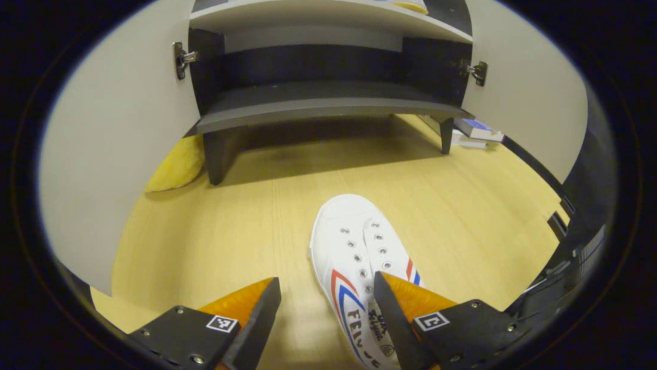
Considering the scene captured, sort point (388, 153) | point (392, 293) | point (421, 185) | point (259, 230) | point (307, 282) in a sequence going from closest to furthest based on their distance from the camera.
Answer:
1. point (392, 293)
2. point (307, 282)
3. point (259, 230)
4. point (421, 185)
5. point (388, 153)

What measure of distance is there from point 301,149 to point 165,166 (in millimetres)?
245

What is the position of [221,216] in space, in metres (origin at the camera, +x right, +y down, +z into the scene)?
(-0.142, 0.048, 0.228)

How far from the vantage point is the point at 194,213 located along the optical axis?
0.745ft

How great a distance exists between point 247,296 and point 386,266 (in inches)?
4.63

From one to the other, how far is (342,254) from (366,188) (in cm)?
13.5

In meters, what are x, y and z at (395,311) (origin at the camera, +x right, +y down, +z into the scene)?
(0.040, 0.085, 0.087)

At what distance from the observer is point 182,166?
23.7 centimetres

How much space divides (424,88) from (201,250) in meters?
0.56

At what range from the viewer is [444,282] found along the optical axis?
0.518 feet

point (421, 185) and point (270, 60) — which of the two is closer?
point (421, 185)

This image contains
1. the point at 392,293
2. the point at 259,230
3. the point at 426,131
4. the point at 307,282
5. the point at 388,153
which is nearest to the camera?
the point at 392,293

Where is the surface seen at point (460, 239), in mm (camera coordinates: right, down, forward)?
(172, 80, 201)

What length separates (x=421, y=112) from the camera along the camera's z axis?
256mm

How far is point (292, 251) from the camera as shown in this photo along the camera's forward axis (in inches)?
7.71

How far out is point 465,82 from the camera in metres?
0.25

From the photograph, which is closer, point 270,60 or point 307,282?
point 307,282

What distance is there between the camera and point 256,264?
181 mm

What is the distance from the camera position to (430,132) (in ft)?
1.43

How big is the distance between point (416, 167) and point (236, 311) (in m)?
0.34

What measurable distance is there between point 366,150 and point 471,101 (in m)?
0.25

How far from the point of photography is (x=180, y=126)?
155 millimetres

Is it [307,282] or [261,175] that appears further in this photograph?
[261,175]
